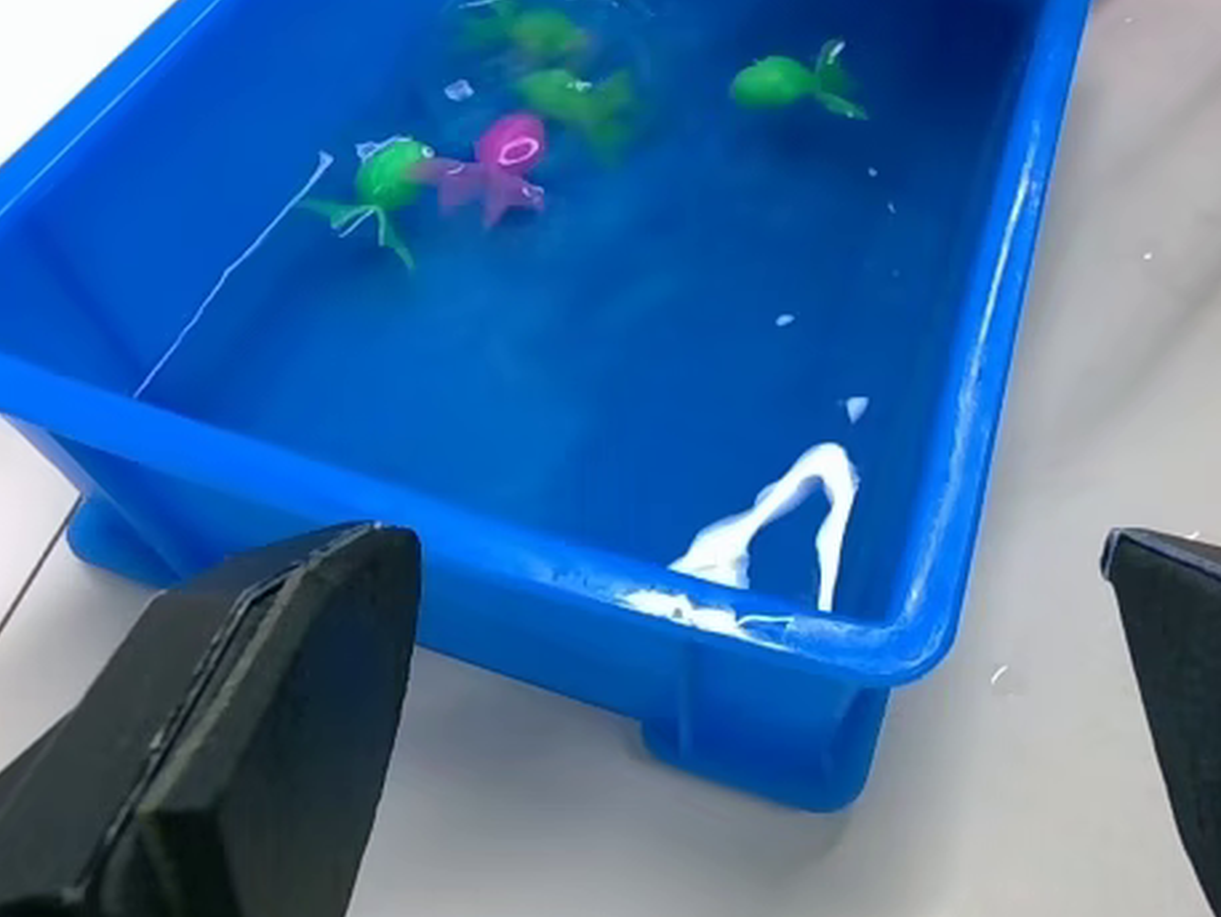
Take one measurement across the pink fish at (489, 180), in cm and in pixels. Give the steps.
Physical size: about 3.0 cm
Edge pixels: (441, 207), (542, 153)
Apparent size = sqrt((542 - 441)^2 + (207 - 153)^2) = 115 px
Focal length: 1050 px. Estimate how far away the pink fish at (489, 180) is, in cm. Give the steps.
Depth = focal length * physical size / apparent size = 1050 * 3.0 / 115 = 27.4 cm
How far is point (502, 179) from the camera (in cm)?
27.2
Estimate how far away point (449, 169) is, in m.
0.27
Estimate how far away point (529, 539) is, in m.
0.16
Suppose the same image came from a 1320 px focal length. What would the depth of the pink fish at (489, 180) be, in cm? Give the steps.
Depth = focal length * physical size / apparent size = 1320 * 3.0 / 115 = 34.4 cm
